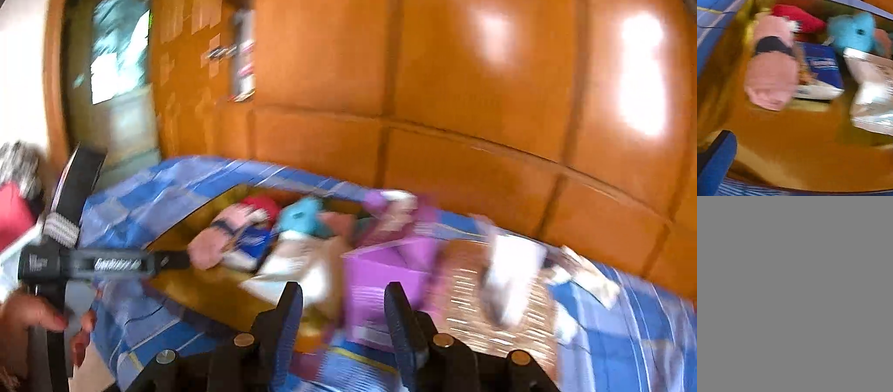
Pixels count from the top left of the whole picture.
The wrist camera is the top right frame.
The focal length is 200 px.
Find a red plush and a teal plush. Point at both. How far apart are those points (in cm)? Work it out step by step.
Red plush: at (797, 14), depth ≈ 29.1 cm
Teal plush: at (853, 32), depth ≈ 26.8 cm
Difference in the image plane ≈ 8.5 cm
Depth difference = 29.1 − 26.8 = 2.3 cm
Straight-line distance = √(difference in the image plane² + depth difference²) = √(8.5² + 2.3²) = 8.8 cm
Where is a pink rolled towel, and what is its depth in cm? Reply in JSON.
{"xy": [770, 71], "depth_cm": 19.1}
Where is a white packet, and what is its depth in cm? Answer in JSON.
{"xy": [877, 95], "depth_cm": 22.5}
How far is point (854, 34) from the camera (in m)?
0.27
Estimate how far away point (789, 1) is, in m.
0.31
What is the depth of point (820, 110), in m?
0.23
